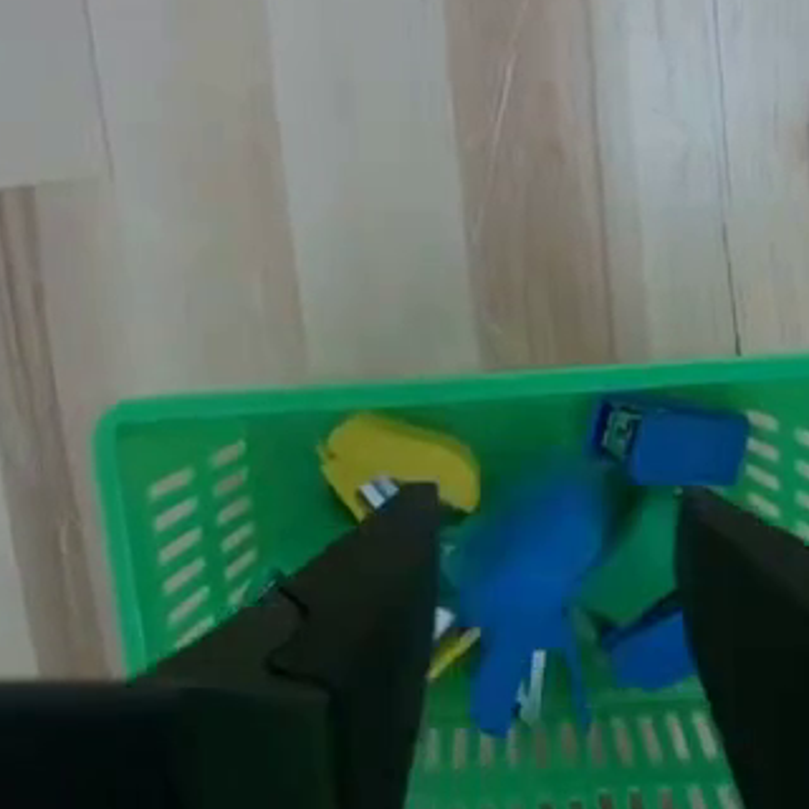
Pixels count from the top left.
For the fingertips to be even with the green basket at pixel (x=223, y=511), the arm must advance 0.076 m.
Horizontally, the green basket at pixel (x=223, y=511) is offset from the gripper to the left.
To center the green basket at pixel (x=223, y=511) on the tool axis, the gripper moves 0.072 m left and 0.043 m down.
